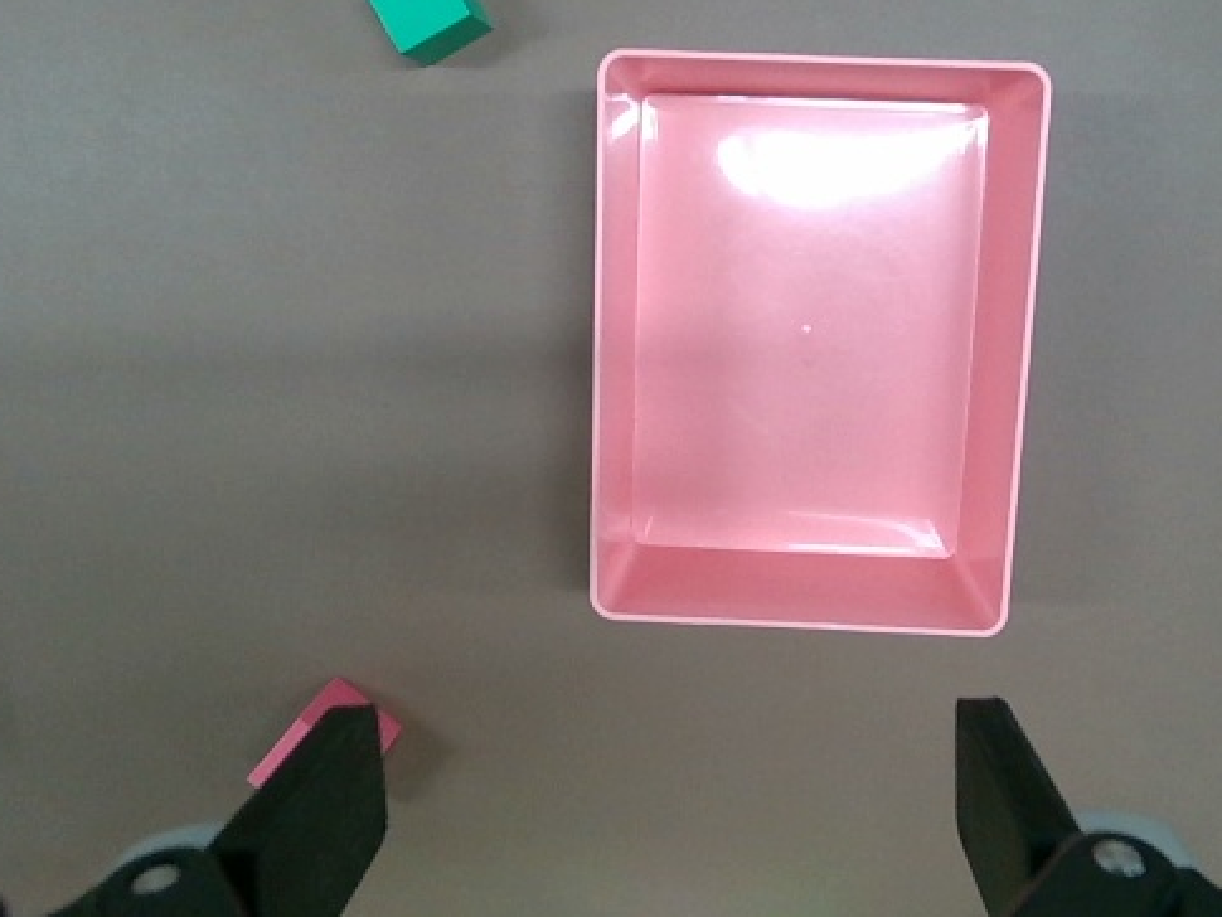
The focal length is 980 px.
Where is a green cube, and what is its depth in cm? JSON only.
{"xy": [429, 8], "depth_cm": 55.9}
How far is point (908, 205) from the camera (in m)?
0.62
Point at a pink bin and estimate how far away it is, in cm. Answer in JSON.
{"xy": [820, 222], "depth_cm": 62.3}
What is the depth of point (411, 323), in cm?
64.3
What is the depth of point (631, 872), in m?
0.70
